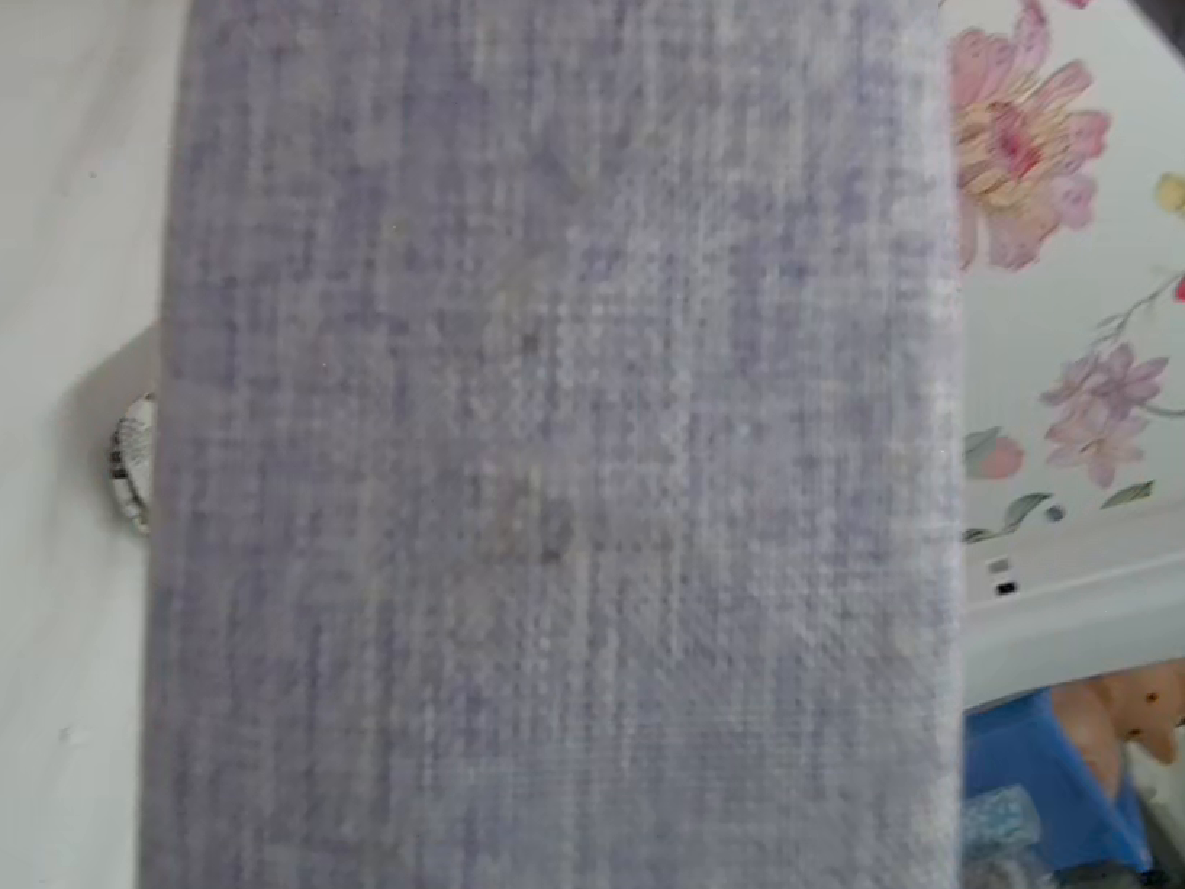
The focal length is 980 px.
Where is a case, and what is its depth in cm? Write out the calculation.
Pixel: (554, 448)
Opposite edges: (155, 492), (957, 501)
Apparent size = √((957 − 155)² + (501 − 492)²) = 802 px
Actual size ≈ 5.8 cm
Distance = focal length × actual size ÷ apparent size = 980 × 5.8 ÷ 802 = 7.1 cm
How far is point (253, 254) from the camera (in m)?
0.070
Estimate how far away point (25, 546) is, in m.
0.336
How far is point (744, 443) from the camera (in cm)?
6.9
